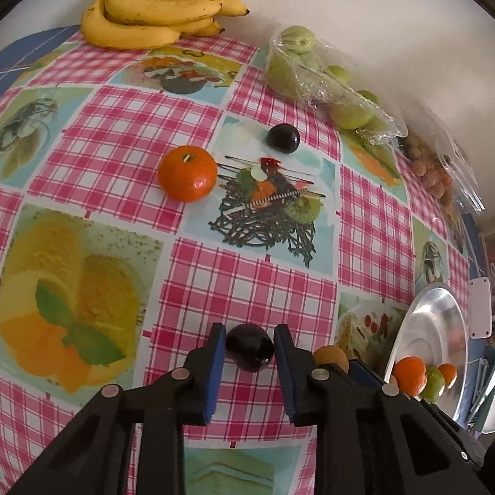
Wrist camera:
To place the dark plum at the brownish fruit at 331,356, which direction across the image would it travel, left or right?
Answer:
Right.
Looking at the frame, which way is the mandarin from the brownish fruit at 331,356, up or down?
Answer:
Up.
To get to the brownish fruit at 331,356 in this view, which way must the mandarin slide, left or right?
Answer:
Right.
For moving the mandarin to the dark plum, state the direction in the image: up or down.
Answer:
Down.
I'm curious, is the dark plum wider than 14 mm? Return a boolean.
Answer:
True
